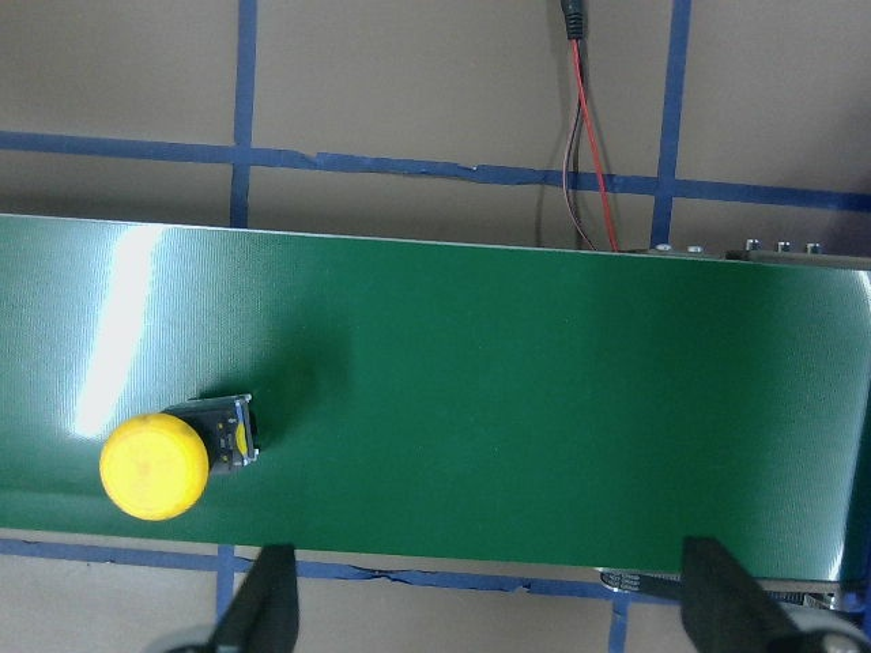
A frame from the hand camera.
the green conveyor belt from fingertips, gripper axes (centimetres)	left: 0.0; up: 1.1; forward: 13.7
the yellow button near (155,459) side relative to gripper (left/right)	left
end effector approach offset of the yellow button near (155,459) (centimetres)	8.9
